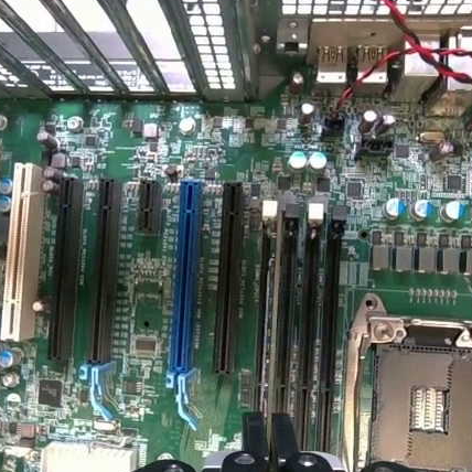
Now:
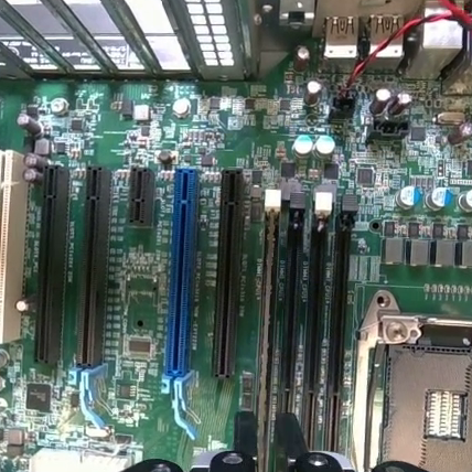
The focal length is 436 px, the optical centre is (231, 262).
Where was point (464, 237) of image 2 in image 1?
[445, 245]
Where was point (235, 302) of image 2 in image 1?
[235, 304]
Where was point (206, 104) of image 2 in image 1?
[210, 123]
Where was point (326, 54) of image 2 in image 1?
[319, 79]
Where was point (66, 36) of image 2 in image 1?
[84, 61]
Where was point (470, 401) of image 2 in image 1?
[452, 397]
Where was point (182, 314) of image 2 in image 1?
[186, 315]
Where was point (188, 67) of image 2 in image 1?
[193, 90]
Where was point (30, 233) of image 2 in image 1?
[45, 239]
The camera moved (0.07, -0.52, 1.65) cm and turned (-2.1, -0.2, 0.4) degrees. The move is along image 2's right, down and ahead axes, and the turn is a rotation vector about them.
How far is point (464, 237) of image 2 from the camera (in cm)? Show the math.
Match in image 1: (445, 245)
Lens distortion: small
Without the rotation = (445, 245) rotated by (2.1, 0.2, -0.4) degrees = (447, 227)
Parallax in x = 447 - 464 = -17 px
Pixels from centre = 447 - 231 = 216 px
Depth = (focal length · move right - pixels from centre · move ahead) / parallax = (436 · 0.07 - 216 · 1.65) / (-17) = (30.52 - 356.4) / (-17) = -325.88 / (-17) = 19.2 cm
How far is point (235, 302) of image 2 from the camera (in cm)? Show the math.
Match in image 1: (235, 304)
Lens distortion: small
Without the rotation = (235, 304) rotated by (2.1, 0.2, -0.4) degrees = (237, 288)
Parallax in y = 288 - 302 = -14 px
Pixels from centre = 288 - 262 = 26 px
Depth = (focal length · move down - pixels from centre · move ahead) / parallax = (436 · (-0.52) - 26 · 1.65) / (-14) = (-226.72 - 42.9) / (-14) = -269.62 / (-14) = 19.3 cm
